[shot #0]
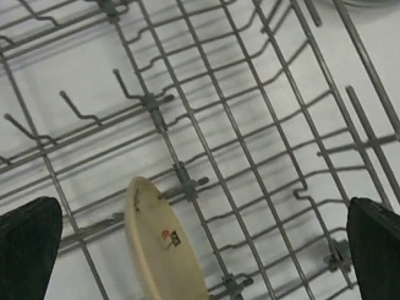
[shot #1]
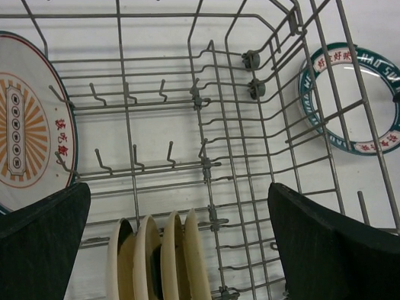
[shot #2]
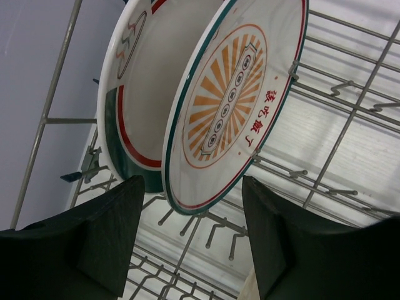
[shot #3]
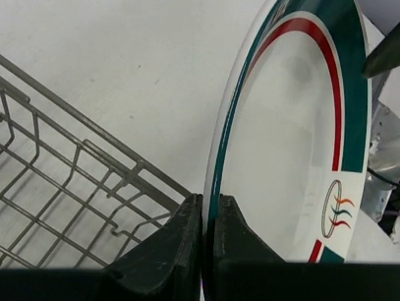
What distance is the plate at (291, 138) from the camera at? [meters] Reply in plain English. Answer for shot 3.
The camera is separated from the plate at (291, 138) by 0.218 metres.
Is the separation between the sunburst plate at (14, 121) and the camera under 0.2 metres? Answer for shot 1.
no
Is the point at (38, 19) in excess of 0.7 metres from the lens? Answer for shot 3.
no
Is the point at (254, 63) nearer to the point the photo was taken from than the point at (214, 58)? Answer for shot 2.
no
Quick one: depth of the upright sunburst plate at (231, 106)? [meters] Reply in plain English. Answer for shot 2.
The distance from the camera to the upright sunburst plate at (231, 106) is 0.212 metres.
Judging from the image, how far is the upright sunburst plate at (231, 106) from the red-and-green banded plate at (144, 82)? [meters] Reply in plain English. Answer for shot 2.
Taking depth into account, the upright sunburst plate at (231, 106) and the red-and-green banded plate at (144, 82) are 0.081 metres apart.
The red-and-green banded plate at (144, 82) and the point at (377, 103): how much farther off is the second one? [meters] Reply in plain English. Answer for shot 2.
Along the viewing axis, the point at (377, 103) lies beyond the red-and-green banded plate at (144, 82) by 0.122 metres.
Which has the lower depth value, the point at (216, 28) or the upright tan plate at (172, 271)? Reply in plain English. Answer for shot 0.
Weighing the point at (216, 28) against the upright tan plate at (172, 271) for camera distance, the nearer is the upright tan plate at (172, 271).
